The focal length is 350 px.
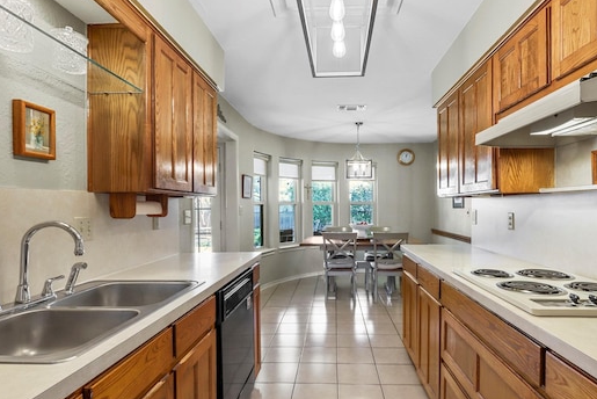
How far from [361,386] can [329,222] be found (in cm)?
423

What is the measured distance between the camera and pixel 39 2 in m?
1.49

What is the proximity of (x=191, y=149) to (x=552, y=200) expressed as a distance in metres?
2.16

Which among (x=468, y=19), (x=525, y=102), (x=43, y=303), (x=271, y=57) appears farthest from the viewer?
(x=271, y=57)

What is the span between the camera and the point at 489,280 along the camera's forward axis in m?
1.57

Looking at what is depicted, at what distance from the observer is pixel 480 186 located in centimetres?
214

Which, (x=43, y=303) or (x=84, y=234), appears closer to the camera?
(x=43, y=303)

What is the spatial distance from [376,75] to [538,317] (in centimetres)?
268

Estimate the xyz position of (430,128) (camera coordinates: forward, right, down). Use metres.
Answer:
(5.26, 2.06, -1.10)

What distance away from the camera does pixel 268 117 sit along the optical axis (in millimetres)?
4769

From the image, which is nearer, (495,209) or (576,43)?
(576,43)

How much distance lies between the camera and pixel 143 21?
1.75 metres

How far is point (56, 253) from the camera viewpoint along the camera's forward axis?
1.53m

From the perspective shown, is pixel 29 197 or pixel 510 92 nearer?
pixel 29 197

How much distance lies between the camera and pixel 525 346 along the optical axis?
105 cm

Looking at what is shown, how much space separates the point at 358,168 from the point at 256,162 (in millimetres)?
1576

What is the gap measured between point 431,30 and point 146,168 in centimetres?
206

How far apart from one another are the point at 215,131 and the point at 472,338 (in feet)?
7.26

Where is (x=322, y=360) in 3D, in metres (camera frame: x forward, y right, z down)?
(2.80, 0.21, 1.31)

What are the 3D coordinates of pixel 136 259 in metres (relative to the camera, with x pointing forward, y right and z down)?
(2.12, -0.96, 0.36)

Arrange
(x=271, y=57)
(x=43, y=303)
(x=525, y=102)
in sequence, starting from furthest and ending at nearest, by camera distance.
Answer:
(x=271, y=57)
(x=525, y=102)
(x=43, y=303)

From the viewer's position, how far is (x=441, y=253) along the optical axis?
2.49 m

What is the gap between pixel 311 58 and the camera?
2.39 metres
